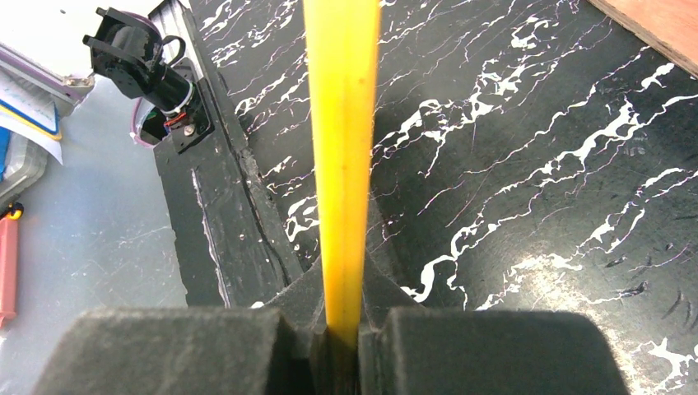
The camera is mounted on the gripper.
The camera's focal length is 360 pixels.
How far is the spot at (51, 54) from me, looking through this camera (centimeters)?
71.2

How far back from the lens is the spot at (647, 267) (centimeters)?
25.2

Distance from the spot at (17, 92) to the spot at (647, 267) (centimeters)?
99.3

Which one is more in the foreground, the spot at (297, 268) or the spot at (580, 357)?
spot at (580, 357)

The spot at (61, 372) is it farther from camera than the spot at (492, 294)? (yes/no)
No.

